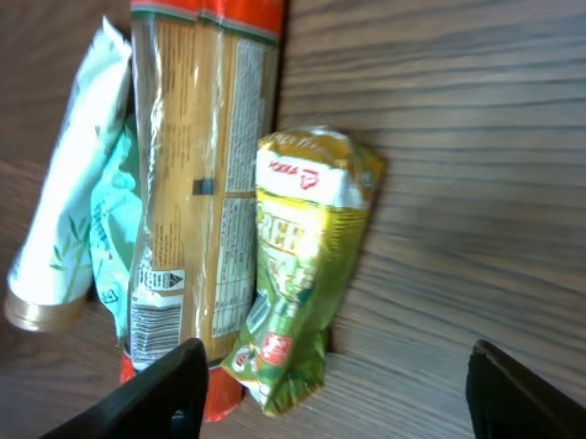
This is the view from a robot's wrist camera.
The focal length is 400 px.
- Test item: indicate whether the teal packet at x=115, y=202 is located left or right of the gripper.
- Left
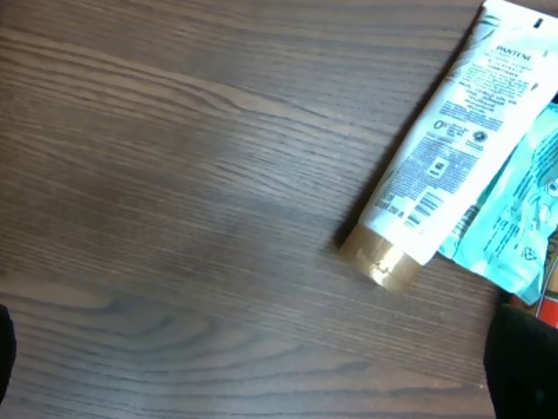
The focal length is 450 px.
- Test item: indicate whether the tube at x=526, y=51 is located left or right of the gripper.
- Right
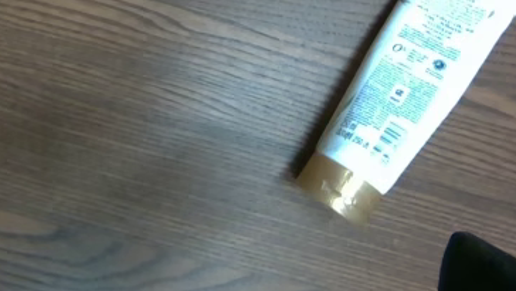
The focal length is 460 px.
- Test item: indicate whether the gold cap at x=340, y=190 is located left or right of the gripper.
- Right
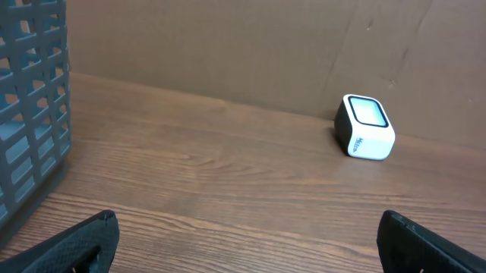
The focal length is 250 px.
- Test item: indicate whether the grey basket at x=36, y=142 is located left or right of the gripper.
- Left
